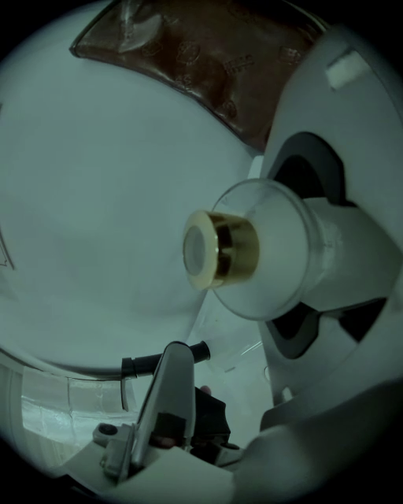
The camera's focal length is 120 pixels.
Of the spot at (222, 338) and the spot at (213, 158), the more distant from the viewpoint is the spot at (222, 338).
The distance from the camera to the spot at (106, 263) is 130 mm.
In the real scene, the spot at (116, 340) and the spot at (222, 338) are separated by 272 mm, point to point.
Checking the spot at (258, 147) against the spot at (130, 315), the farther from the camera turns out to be the spot at (130, 315).
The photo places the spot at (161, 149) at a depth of 91 mm.
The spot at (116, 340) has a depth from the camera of 225 mm.
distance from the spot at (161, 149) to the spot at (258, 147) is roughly 102 mm
